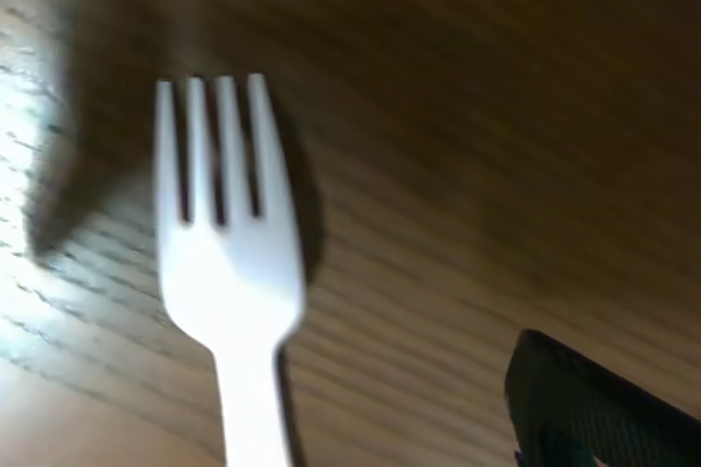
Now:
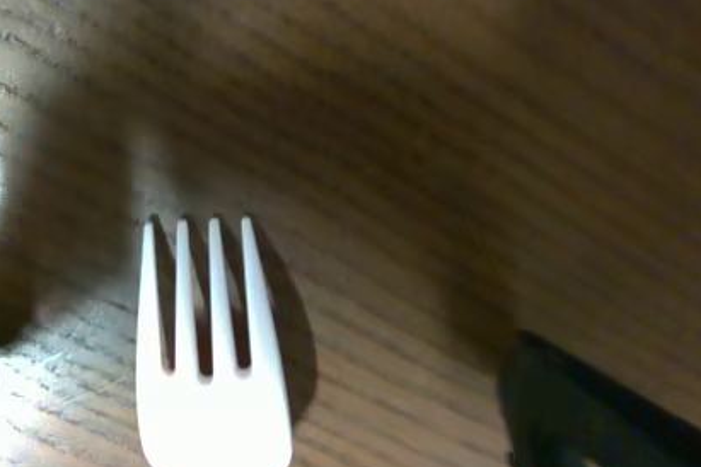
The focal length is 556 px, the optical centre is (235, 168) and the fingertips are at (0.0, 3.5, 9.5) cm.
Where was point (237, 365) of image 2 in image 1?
[250, 212]
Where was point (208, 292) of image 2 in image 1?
[221, 148]
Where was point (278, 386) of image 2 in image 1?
[289, 233]
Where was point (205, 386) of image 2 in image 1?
[220, 236]
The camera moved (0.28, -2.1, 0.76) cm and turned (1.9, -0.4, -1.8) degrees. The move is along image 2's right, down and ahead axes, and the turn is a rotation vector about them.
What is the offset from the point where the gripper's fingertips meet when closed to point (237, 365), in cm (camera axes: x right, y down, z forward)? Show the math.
In image 1: (250, 212)
Lens distortion: small
Corrected for the turn = (250, 212) rotated by (-1.9, 0.4, 1.8) degrees = (252, 231)
Disparity in y = 231 − 365 = -134 px
Pixels from centre = 231 − 168 = 63 px
Depth = (focal length × move down − pixels from centre × move ahead) / disparity = (556 × (-2.1) − 63 × 0.76) / (-134) = (-1167.6 − 47.88) / (-134) = -1215.48 / (-134) = 9.1 cm
Right of the camera = (x − centre x) × depth / focal length = (237 − 235) × 9.1 / 556 = 0.0 cm
Down from the camera = (y − centre y) × depth / focal length = (365 − 168) × 9.1 / 556 = 3.2 cm
Offset = (right, down, depth) − fingertips = (0.0, 3.2, 9.1) − (0.0, 3.5, 9.5) = (0.0, -0.3, -0.4) cm
Is that point where the fingertips would close? yes
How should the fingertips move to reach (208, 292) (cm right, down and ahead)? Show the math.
In image 1: (221, 148)
Lens distortion: small
Corrected for the turn = (221, 148) rotated by (-1.9, 0.4, 1.8) degrees = (225, 166)
Disparity in y = 166 − 292 = -126 px
Pixels from centre = 166 − 168 = -2 px
Depth = (focal length × move down − pixels from centre × move ahead) / disparity = (556 × (-2.1) − (-2) × 0.76) / (-126) = (-1167.6 − (-1.52)) / (-126) = -1166.08 / (-126) = 9.3 cm
Right of the camera = (x − centre x) × depth / focal length = (208 − 235) × 9.3 / 556 = -0.5 cm
Down from the camera = (y − centre y) × depth / focal length = (292 − 168) × 9.3 / 556 = 2.1 cm
Offset = (right, down, depth) − fingertips = (-0.5, 2.1, 9.3) − (0.0, 3.5, 9.5) = (-0.5, -1.4, -0.2) cm
Is that point where the fingertips would close? maybe
